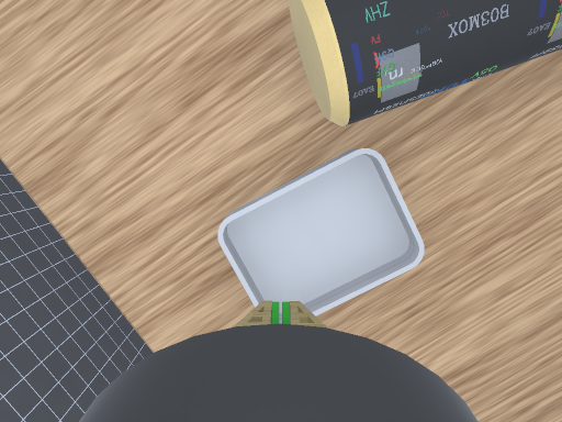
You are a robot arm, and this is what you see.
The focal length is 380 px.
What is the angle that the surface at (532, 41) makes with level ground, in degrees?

54

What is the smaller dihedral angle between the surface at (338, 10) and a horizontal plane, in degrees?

9

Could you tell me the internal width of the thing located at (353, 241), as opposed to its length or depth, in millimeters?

50

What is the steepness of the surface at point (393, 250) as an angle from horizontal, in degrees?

0

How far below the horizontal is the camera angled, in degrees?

81

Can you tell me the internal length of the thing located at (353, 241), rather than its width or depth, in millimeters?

70

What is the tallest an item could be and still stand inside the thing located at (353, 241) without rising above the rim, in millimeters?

12

